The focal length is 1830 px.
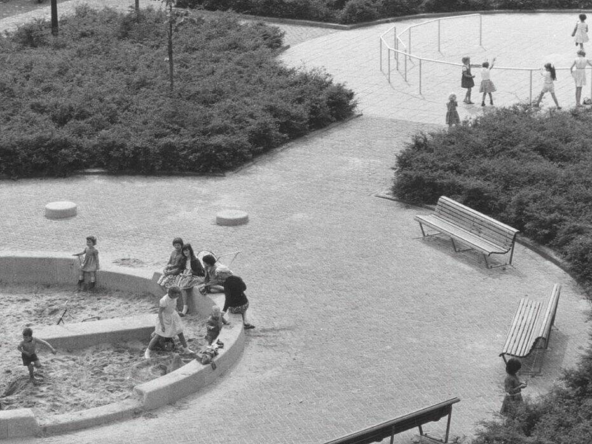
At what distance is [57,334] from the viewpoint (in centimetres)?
2557

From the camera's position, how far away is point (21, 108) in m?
35.5

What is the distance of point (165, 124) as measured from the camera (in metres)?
34.8

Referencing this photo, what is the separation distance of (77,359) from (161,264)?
148 inches

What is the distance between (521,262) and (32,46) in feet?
51.3

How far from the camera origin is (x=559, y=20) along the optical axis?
152 ft

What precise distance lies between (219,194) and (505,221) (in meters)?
5.22

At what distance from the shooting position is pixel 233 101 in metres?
36.1

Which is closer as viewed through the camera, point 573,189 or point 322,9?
point 573,189

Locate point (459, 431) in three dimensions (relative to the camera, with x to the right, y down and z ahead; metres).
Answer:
(2.04, 2.62, 23.10)

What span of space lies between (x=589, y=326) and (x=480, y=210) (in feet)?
16.8

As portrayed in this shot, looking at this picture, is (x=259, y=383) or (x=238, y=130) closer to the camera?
(x=259, y=383)

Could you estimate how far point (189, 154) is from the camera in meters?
33.8

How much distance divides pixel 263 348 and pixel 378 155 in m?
9.98

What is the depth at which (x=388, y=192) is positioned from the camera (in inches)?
1290

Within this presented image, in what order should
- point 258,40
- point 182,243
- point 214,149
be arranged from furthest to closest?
point 258,40 > point 214,149 > point 182,243

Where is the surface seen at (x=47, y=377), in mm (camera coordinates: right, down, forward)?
(-3352, 2099, 24619)

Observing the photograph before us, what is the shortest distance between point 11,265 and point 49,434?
5969mm

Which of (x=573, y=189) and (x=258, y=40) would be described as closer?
(x=573, y=189)

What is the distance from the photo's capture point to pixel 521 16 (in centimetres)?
4691

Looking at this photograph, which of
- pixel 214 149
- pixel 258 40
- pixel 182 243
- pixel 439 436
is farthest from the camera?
pixel 258 40

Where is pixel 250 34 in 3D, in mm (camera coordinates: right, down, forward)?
(-1046, -4279, 41885)

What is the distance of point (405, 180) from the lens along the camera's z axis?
32177 mm
